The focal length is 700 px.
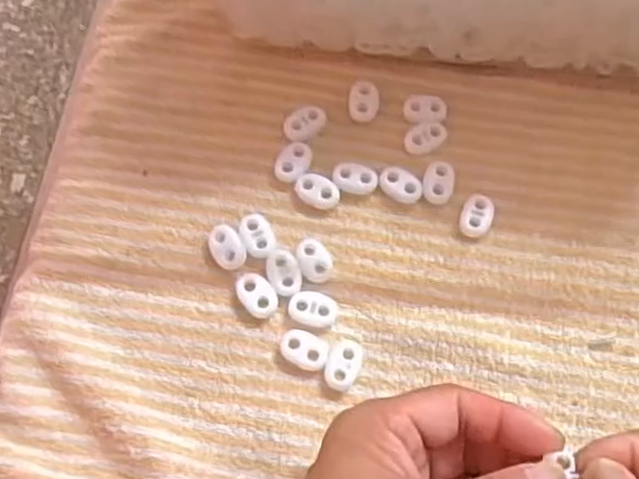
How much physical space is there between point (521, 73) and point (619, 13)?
72mm

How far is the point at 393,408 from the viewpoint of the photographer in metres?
0.26

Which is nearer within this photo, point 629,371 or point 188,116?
point 629,371

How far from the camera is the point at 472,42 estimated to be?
345 mm

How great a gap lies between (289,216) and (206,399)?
0.09 m

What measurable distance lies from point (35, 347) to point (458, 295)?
195 mm

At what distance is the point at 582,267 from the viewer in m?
0.34

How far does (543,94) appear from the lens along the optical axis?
37.2 cm

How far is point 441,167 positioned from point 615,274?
10.0 cm

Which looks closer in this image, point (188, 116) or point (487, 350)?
point (487, 350)

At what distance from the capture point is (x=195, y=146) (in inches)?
14.13

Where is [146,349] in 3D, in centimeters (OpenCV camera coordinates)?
(-7.8, 5.0, 32.2)

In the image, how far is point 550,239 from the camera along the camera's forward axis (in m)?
0.34

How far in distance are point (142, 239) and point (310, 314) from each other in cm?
8.9

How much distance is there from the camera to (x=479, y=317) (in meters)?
0.33

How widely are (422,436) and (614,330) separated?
122 millimetres

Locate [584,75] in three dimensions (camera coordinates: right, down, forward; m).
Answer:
(0.143, -0.088, 0.372)

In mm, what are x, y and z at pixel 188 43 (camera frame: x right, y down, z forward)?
(-70, -104, 380)

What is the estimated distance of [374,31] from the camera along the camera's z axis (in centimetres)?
34.3

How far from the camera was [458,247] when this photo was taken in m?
0.34

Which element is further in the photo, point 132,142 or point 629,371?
point 132,142
